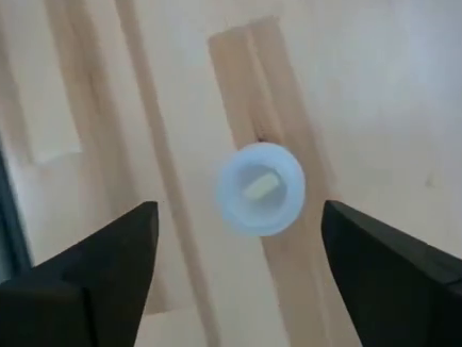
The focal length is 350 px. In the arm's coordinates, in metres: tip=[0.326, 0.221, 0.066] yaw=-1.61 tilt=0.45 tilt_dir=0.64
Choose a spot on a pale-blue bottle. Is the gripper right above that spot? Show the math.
Pale-blue bottle: at (261, 188)
Spot straight below the gripper: (250, 210)
Offset right in the image ≈ 0.004 m
Offset up in the image ≈ 0.007 m
Image right, in the arm's axes = (cos(yaw), sin(yaw)) = (cos(-1.61), sin(-1.61)) = (-0.039, -0.999)
Image up, in the arm's axes = (-sin(yaw), cos(yaw)) = (0.999, -0.039)
Move = offset right × image right + offset up × image up = 0.004 × (-0.039, -0.999) + 0.007 × (0.999, -0.039) = (0.007, -0.004) m
Target = tip + move = (0.326, 0.221) + (0.007, -0.004) = (0.333, 0.217) m
Length of the move = √(0.007² + (-0.004)²) = 0.008 m
Lined up (within 0.02 m)? 0.008 < 0.02, so yes
